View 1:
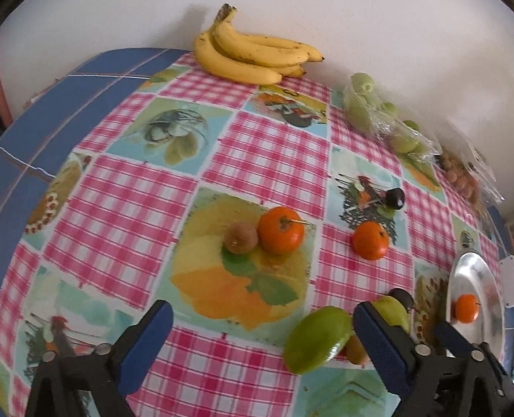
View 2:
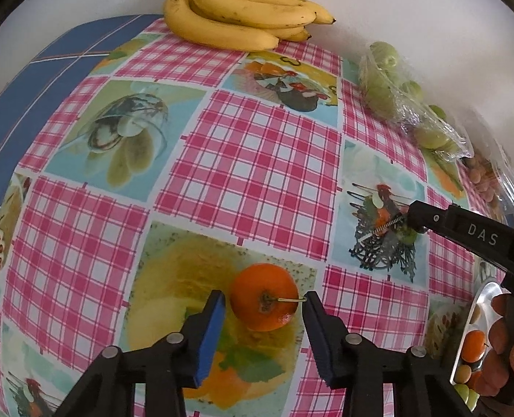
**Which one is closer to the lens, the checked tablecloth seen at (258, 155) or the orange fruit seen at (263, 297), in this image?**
orange fruit

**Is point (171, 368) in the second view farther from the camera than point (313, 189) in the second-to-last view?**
No

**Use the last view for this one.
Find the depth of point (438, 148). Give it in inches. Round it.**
9

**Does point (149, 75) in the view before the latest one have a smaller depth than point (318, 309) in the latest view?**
No

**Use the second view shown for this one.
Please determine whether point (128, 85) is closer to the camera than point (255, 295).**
No

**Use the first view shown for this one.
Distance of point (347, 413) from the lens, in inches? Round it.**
5

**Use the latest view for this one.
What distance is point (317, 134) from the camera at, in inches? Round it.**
8

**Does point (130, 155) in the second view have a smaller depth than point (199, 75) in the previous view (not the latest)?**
Yes

